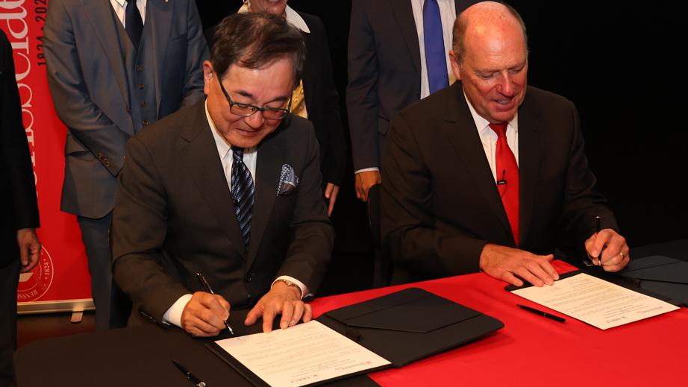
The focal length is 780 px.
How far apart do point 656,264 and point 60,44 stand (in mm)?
2040

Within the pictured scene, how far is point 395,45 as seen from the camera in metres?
3.31

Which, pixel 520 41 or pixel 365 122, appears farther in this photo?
pixel 365 122

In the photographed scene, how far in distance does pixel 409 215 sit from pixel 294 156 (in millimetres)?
486

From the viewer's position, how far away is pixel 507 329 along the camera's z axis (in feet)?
5.57

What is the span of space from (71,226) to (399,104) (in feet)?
6.31

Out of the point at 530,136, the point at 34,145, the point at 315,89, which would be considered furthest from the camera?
the point at 34,145

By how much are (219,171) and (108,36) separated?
42.5 inches

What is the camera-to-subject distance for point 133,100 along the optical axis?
2759mm

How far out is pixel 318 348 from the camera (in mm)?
1550

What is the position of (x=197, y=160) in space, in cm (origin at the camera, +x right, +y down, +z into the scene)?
(-37, -8, 194)

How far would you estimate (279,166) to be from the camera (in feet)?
6.70

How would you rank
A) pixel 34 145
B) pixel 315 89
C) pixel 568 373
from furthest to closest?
1. pixel 34 145
2. pixel 315 89
3. pixel 568 373

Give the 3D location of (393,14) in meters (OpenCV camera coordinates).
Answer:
(0.21, -0.76, 3.30)

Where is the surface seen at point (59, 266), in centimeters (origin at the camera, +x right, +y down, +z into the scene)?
(-152, 39, 410)

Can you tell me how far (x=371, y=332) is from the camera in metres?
1.63

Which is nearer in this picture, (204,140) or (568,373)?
(568,373)

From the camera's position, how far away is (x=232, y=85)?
1.78 m

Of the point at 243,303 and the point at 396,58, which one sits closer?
the point at 243,303

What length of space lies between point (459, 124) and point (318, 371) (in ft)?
3.72

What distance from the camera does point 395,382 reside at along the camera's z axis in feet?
4.70

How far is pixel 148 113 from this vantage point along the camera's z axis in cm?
277

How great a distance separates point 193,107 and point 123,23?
950mm
